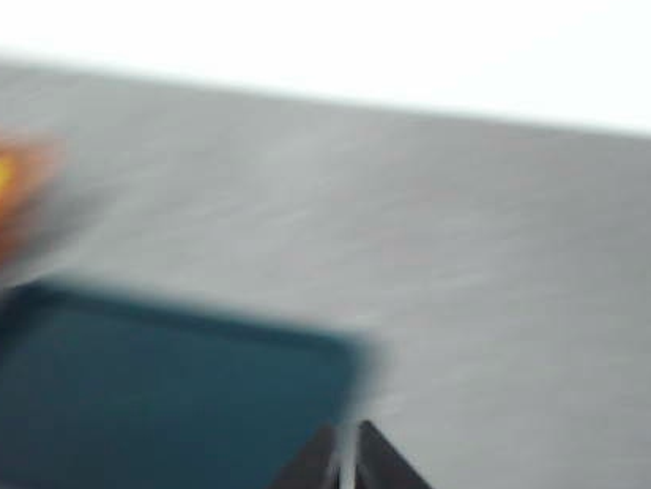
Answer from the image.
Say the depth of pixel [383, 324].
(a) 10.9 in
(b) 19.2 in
b
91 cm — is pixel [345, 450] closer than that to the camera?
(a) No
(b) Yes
b
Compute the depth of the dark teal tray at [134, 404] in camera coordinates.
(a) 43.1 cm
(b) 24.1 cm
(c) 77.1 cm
a
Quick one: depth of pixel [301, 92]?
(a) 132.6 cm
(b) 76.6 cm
b
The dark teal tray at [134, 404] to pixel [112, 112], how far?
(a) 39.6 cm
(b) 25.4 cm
a
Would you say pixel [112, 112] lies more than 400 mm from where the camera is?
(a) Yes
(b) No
a
